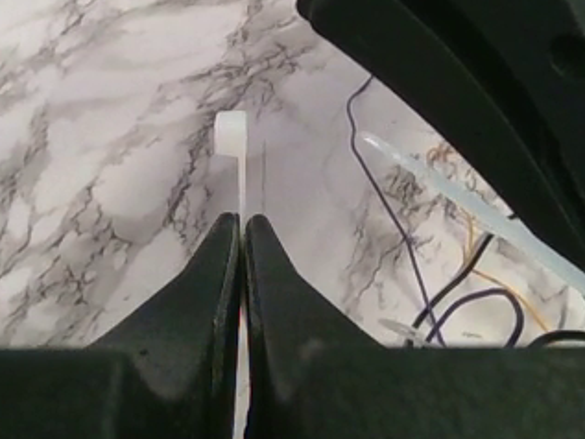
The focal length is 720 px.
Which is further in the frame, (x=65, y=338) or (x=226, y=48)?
(x=226, y=48)

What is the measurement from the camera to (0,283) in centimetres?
34.5

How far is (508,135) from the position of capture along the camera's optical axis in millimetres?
150

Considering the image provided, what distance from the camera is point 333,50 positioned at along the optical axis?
49.2 cm

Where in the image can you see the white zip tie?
(237, 141)

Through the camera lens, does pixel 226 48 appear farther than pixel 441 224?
Yes

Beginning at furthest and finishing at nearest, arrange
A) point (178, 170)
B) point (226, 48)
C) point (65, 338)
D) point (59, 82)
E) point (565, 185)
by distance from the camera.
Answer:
point (226, 48), point (59, 82), point (178, 170), point (65, 338), point (565, 185)

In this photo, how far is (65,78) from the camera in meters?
0.462

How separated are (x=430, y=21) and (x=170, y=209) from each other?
0.833 ft

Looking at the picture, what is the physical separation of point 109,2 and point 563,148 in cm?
45.9

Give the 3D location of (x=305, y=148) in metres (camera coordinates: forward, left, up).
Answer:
(0.420, -0.007, 0.042)

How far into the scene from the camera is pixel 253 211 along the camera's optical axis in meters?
0.384

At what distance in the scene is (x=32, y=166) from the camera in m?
0.401

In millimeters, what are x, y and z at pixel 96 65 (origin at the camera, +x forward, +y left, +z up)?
(473, 132, 104)

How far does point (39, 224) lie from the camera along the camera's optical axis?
371 mm

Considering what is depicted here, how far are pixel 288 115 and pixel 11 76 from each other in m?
0.187

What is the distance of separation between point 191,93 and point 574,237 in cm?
34.2

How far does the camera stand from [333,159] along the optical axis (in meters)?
0.414
